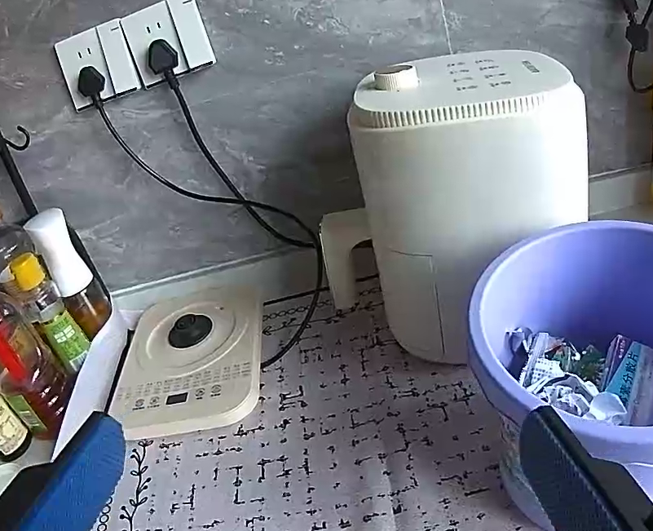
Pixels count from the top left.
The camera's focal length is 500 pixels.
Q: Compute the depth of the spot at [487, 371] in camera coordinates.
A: 25.0 cm
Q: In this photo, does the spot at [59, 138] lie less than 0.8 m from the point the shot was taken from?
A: yes
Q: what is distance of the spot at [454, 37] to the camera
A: 51.5 cm
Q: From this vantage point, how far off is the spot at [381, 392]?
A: 47.1 cm
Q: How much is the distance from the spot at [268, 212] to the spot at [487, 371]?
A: 41.2 cm
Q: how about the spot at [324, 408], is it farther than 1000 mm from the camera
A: no
